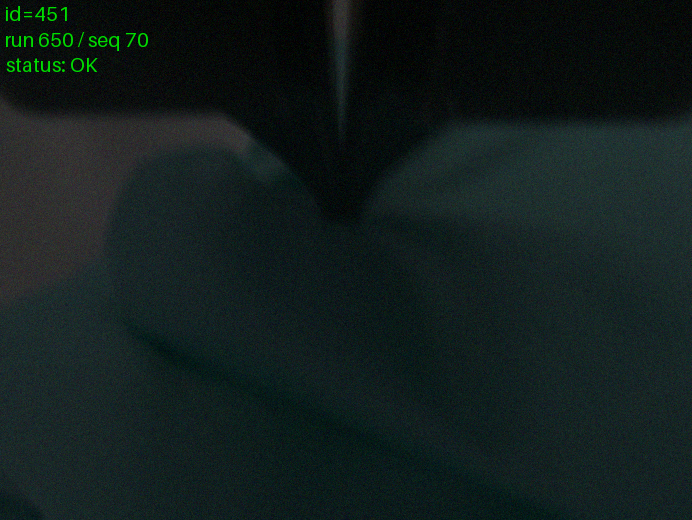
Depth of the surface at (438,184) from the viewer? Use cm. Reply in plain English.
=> I'd say 15.2 cm.
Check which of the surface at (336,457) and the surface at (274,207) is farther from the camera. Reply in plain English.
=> The surface at (274,207), by depth.
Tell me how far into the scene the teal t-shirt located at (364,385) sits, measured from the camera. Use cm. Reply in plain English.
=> Roughly 10.3 cm.
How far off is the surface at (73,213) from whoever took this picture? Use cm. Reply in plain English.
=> Its depth is about 16.1 cm.
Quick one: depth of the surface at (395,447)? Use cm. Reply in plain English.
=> Close to 10.5 cm.
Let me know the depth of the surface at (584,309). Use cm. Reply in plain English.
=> Somewhere near 10.5 cm.
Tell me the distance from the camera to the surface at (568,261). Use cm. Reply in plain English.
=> 11.1 cm, roughly.
